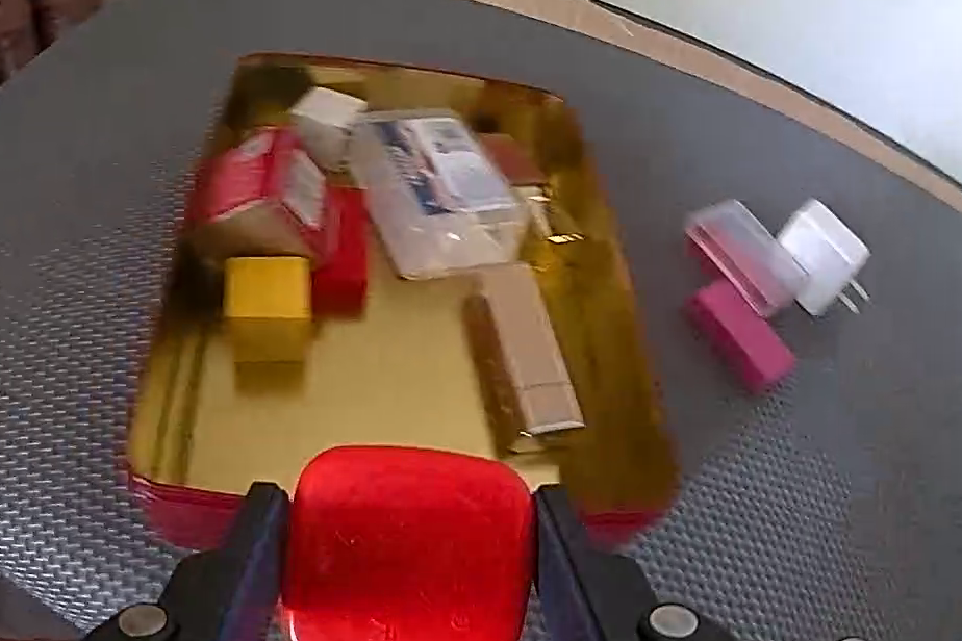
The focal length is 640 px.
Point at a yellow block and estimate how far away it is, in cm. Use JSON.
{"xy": [270, 290], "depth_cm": 23.6}
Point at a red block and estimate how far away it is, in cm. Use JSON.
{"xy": [720, 314], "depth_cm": 29.3}
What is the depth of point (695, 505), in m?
0.250
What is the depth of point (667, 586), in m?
0.226
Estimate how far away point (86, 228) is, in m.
0.283
